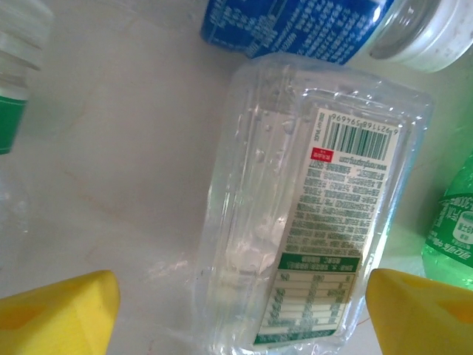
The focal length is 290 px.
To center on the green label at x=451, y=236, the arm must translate right.
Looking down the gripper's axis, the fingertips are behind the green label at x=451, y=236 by 4 cm.
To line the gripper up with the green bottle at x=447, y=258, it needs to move 10 cm to the right.
